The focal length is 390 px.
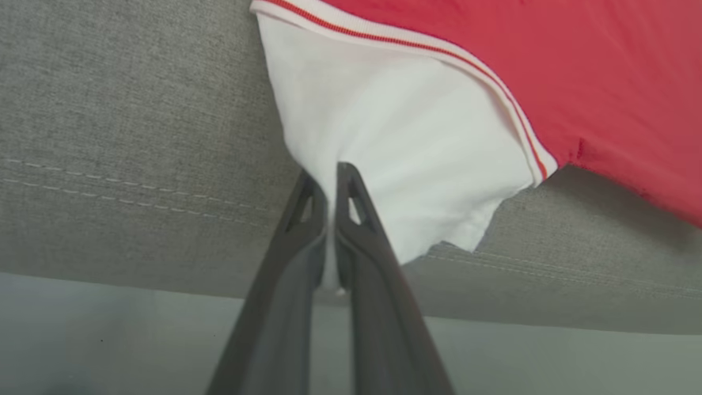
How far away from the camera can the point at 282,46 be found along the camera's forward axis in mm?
146

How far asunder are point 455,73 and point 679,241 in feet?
0.922

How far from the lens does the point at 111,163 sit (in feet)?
0.453

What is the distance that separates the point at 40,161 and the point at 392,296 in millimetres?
135

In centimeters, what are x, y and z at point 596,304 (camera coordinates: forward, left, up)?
(30.1, -17.8, -7.7)

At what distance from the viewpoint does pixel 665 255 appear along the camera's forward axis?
31.8 cm

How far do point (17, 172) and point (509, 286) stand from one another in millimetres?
263

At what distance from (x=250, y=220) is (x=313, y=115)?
0.223 ft

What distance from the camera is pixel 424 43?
170 millimetres

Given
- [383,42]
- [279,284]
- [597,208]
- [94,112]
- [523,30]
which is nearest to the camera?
[279,284]

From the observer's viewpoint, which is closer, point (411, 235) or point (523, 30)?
point (411, 235)

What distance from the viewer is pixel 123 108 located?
0.135 metres

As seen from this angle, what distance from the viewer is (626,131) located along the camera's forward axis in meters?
0.263

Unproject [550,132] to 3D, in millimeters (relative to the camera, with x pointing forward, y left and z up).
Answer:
(212, -107, 35)

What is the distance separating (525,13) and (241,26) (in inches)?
6.82

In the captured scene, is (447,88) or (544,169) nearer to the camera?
(447,88)

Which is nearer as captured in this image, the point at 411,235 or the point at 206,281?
the point at 411,235

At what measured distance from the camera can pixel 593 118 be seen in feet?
0.802

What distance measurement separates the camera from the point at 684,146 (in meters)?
0.304

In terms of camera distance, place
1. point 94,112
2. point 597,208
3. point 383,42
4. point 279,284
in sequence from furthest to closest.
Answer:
point 597,208
point 383,42
point 94,112
point 279,284

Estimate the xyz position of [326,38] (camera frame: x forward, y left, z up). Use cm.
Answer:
(15.5, 1.0, 6.7)

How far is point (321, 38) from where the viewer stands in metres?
0.154

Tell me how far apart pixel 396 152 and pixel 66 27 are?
0.129 meters
